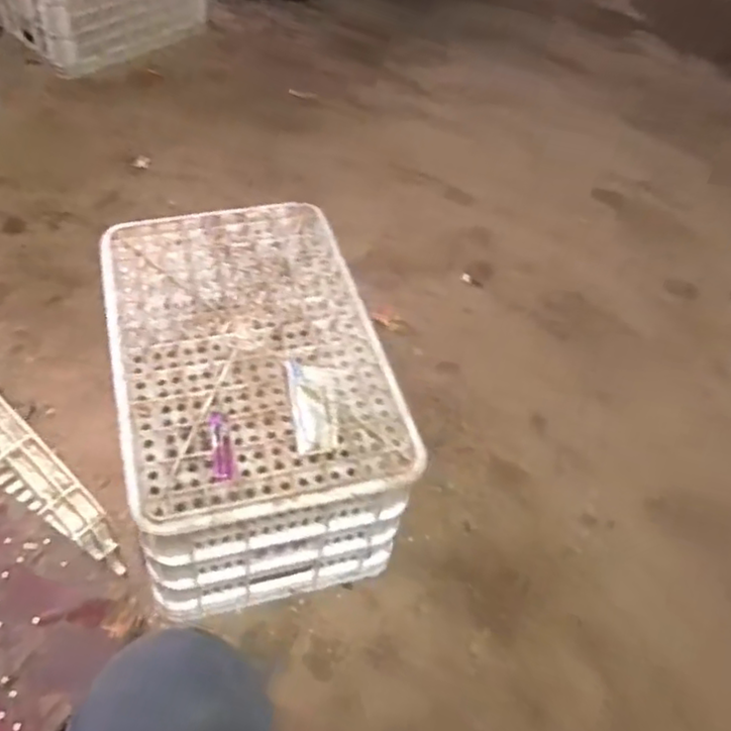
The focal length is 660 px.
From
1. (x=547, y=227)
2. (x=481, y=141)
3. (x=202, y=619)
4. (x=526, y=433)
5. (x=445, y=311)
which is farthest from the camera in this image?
(x=481, y=141)

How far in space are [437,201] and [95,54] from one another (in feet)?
3.17

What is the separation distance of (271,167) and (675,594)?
1.12 metres

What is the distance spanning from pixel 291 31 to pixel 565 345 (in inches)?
49.44

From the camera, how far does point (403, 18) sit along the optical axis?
2.00 m

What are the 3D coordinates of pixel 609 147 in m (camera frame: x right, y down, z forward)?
(0.594, -0.541, 1.696)

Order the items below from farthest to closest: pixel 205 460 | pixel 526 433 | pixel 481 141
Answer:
pixel 481 141 → pixel 526 433 → pixel 205 460

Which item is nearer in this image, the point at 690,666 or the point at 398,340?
the point at 690,666

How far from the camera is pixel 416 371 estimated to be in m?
1.19

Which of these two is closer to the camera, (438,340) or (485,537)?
(485,537)

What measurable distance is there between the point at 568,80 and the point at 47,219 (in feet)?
4.66

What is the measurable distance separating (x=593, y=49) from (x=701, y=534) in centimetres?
149.4

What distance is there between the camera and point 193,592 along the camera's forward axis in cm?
83.0

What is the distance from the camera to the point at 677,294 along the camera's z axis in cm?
133.6

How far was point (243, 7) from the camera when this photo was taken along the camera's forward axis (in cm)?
195.6

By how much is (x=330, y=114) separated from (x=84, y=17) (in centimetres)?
65.2

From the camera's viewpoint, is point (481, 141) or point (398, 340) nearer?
point (398, 340)

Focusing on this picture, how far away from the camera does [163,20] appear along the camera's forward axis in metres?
1.76

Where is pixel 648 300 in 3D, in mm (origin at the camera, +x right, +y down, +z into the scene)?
(527, -126, 1312)

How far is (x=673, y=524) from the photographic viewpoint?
1.04 m

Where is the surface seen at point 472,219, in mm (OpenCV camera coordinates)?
(226, -320, 1464)

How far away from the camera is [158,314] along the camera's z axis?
85.6 centimetres

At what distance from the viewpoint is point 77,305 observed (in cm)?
118.5
